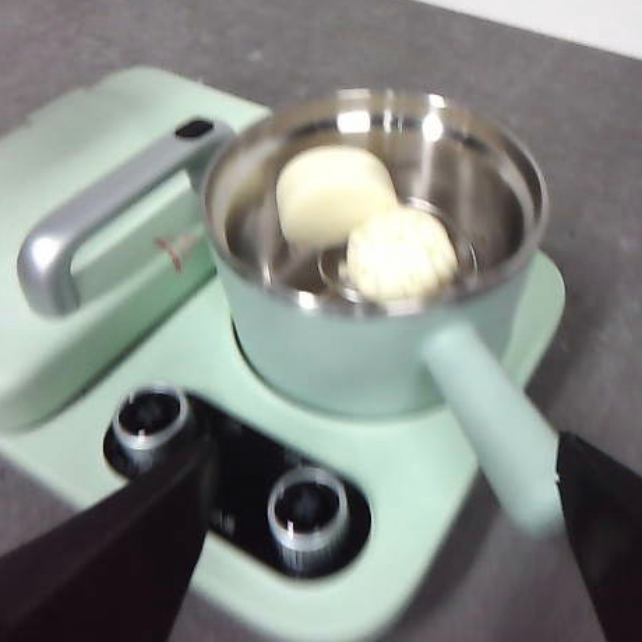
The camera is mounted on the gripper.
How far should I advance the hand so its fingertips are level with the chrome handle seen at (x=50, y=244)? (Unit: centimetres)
16.9cm

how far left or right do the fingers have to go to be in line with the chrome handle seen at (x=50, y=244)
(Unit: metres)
Left by 0.150m

